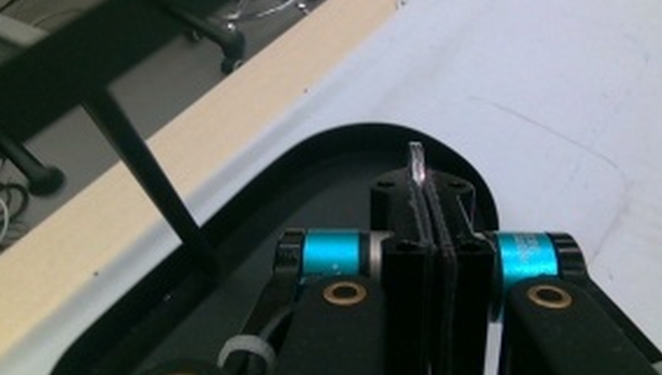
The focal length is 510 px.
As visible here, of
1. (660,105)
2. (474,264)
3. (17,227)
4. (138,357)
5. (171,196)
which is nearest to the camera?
(474,264)

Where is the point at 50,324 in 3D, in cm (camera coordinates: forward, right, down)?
(32.3, -17.2, 8.5)

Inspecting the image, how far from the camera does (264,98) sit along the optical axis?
0.43m

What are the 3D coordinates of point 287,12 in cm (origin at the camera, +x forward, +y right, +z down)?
(148.6, -12.4, -50.9)

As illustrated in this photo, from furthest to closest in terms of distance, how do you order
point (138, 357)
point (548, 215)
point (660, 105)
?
point (660, 105), point (548, 215), point (138, 357)

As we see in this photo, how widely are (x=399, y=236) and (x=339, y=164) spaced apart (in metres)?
0.27

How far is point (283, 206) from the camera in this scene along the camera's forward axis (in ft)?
1.11

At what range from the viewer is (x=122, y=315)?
0.946 ft

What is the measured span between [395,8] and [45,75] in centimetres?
37.1

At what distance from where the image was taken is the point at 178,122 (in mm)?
426

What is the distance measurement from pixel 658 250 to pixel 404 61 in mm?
230

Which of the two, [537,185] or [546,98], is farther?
[546,98]

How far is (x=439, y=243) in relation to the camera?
85 millimetres

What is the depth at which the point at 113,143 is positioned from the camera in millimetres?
209

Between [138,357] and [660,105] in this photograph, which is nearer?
[138,357]

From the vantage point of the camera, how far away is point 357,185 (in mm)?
344

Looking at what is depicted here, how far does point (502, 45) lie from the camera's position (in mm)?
408

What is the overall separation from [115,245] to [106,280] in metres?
0.03

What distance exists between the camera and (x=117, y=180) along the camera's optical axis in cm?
38.5

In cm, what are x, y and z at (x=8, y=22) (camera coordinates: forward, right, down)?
(158.5, -96.6, -49.7)

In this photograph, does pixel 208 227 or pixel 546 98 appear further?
pixel 546 98

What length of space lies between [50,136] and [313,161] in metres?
1.26
